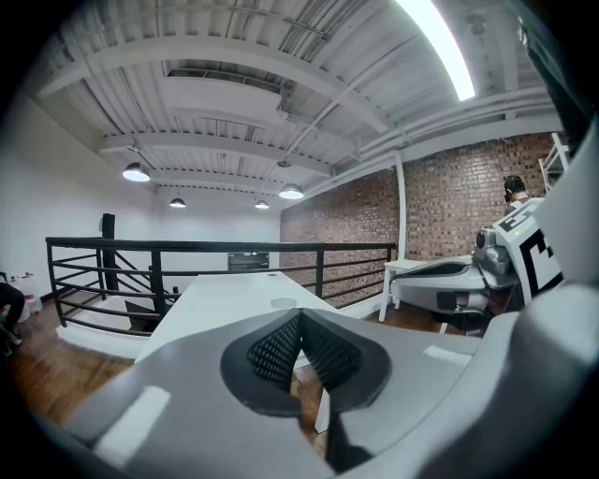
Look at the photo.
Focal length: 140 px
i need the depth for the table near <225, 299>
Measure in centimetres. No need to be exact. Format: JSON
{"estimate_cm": 55}

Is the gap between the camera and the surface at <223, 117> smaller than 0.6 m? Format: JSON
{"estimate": false}

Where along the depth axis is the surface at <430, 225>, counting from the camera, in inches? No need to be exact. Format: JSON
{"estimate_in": 67}

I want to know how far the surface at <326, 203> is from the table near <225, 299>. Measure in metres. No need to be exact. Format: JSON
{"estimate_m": 3.77}

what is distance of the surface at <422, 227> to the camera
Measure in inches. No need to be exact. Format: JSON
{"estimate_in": 71}

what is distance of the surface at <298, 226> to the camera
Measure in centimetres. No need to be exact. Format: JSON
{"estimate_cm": 530}

